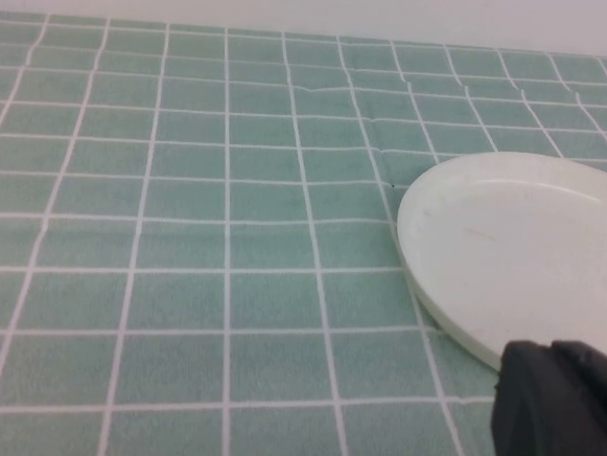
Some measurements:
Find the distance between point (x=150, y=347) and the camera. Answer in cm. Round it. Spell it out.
Thirty centimetres.
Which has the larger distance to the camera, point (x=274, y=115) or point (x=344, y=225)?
Point (x=274, y=115).
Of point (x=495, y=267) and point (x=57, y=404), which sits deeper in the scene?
Point (x=495, y=267).
